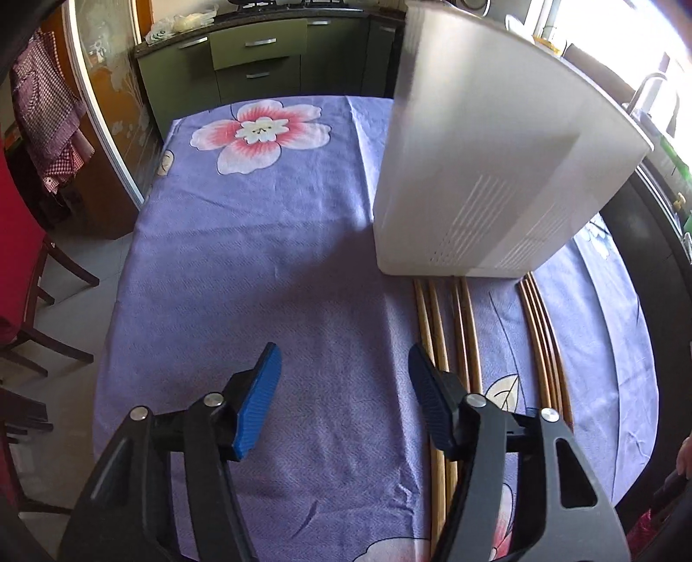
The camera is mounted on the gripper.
> Give the depth of the purple flowered tablecloth near x=268, y=268 relative to the camera.
A) 17.4 centimeters
B) 8.2 centimeters
C) 3.9 centimeters
D) 36.7 centimeters
A) 17.4 centimeters
> What's the depth of the white plastic utensil holder near x=498, y=164 in this frame?
A) 8.7 centimeters
B) 46.2 centimeters
C) 26.5 centimeters
D) 15.2 centimeters
A) 8.7 centimeters
> distance camera the spot at pixel x=286, y=379
A) 119.7 centimeters
B) 28.8 centimeters
C) 14.1 centimeters
D) 58.7 centimeters
C) 14.1 centimeters
> Which of the spot at pixel x=466, y=400 or the spot at pixel x=266, y=148 is the shorter distance from the camera?
A) the spot at pixel x=266, y=148
B) the spot at pixel x=466, y=400
B) the spot at pixel x=466, y=400
> What is the direct line distance between the white plastic utensil holder near x=498, y=164 and the purple flowered tablecloth near x=268, y=268?
A) 14.7 centimeters
B) 7.5 centimeters
C) 3.8 centimeters
D) 1.9 centimeters
A) 14.7 centimeters
